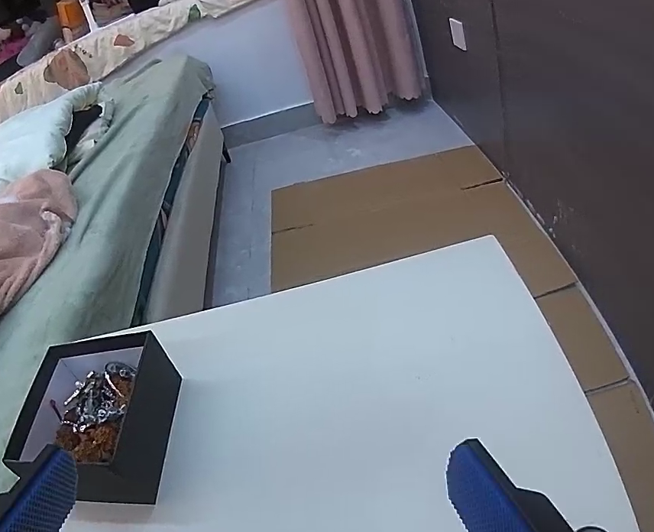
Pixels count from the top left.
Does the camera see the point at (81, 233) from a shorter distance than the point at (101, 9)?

Yes.

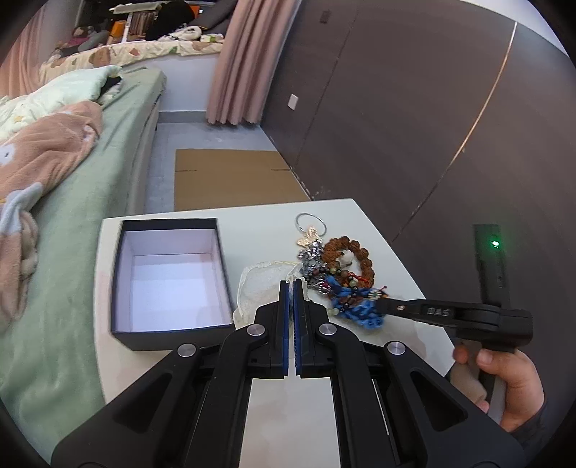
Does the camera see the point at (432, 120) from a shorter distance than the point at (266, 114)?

Yes.

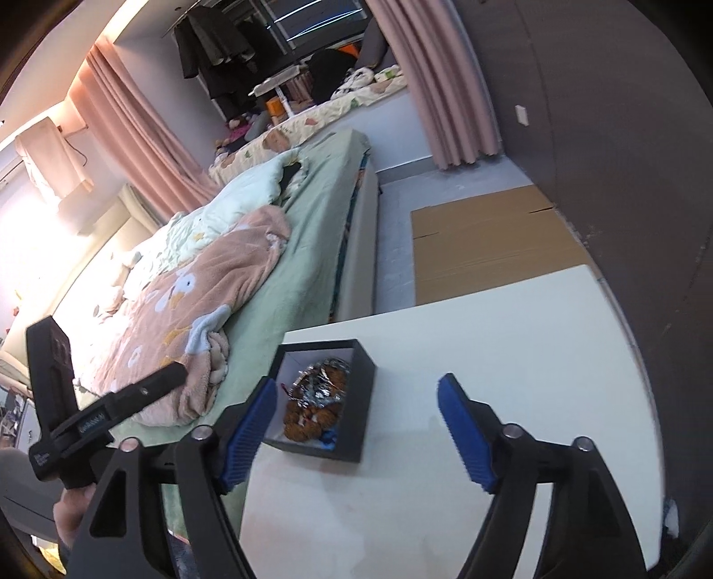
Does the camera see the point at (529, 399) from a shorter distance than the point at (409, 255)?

Yes.

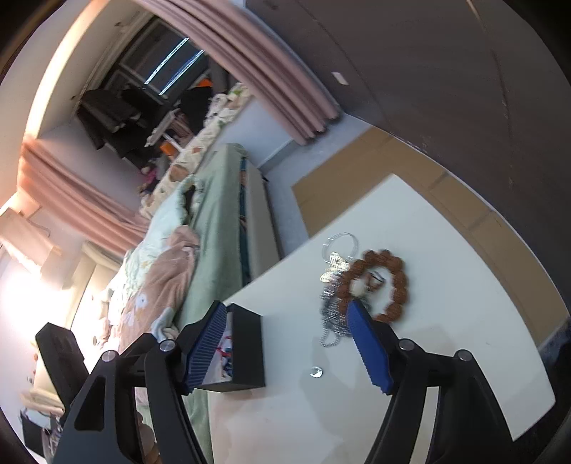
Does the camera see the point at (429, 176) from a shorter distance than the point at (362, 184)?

Yes.

